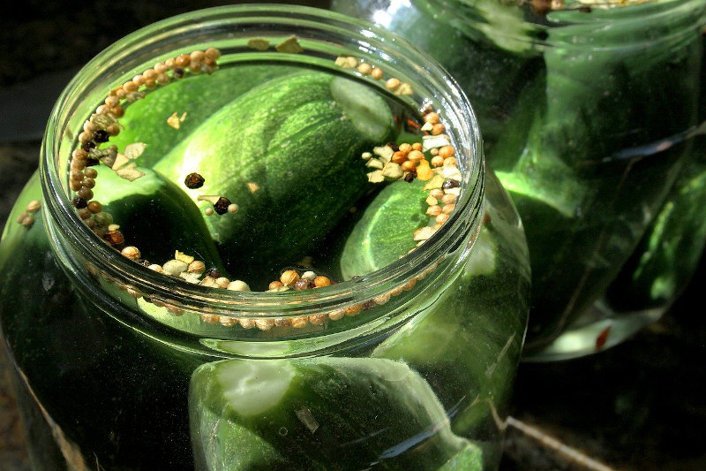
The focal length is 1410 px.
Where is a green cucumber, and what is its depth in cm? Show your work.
Position in the image: (319, 415)
Opposite edges: (189, 407), (472, 444)
Apparent size = sqrt((472 - 189)^2 + (444 - 407)^2) = 285 px
Actual size ≈ 6.5 cm
Depth = focal length * actual size / apparent size = 1410 * 6.5 / 285 = 32.2 cm
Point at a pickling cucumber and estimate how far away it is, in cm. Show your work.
Position in the image: (282, 165)
Opposite edges: (210, 232), (367, 87)
Apparent size = sqrt((367 - 210)^2 + (232 - 87)^2) = 214 px
Actual size ≈ 5.5 cm
Depth = focal length * actual size / apparent size = 1410 * 5.5 / 214 = 36.2 cm
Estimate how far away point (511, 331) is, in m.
0.363
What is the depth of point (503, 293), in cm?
36.4
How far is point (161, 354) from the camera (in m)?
0.329
